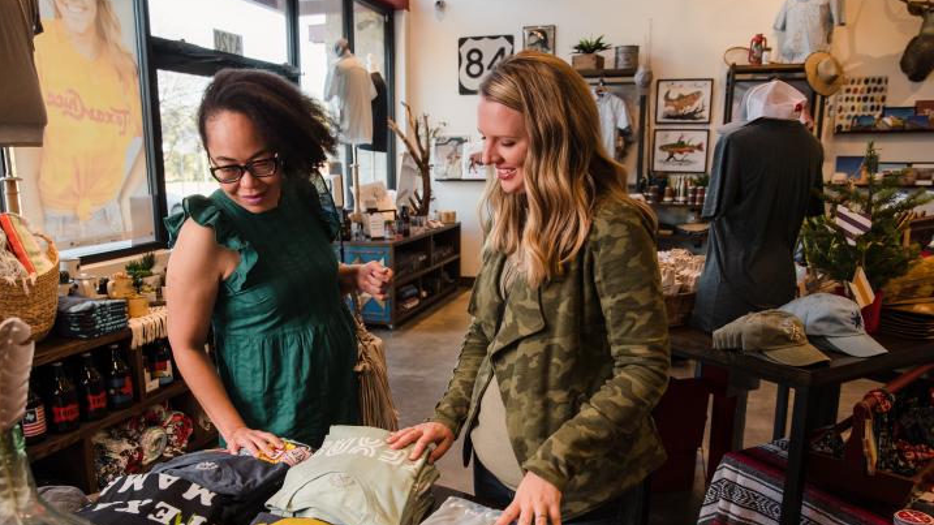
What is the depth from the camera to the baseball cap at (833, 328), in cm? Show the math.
Opposite edges: (780, 308), (885, 352)
True span parallel to the image plane ≈ 34.1 cm
Apparent span = √((885 − 780)² + (352 − 308)²) = 114 px
Focal length ≈ 720 px
Depth = focal length × true span ÷ apparent span = 720 × 34.1 ÷ 114 = 215.4 cm
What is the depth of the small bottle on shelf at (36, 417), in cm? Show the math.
Opposite edges: (32, 383), (39, 440)
True span parallel to the image plane ≈ 20.7 cm
Apparent span = √((39 − 32)² + (440 − 383)²) = 57 px
Depth = focal length × true span ÷ apparent span = 720 × 20.7 ÷ 57 = 261.5 cm
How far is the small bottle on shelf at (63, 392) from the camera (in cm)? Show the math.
Opposite edges: (58, 362), (66, 431)
True span parallel to the image plane ≈ 26.6 cm
Apparent span = √((66 − 58)² + (431 − 362)²) = 69 px
Depth = focal length × true span ÷ apparent span = 720 × 26.6 ÷ 69 = 277.6 cm
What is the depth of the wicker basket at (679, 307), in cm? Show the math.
Opposite edges: (679, 293), (679, 326)
True span parallel to the image plane ≈ 12.2 cm
Apparent span = 326 − 293 = 33 px
Depth = focal length × true span ÷ apparent span = 720 × 12.2 ÷ 33 = 266.2 cm
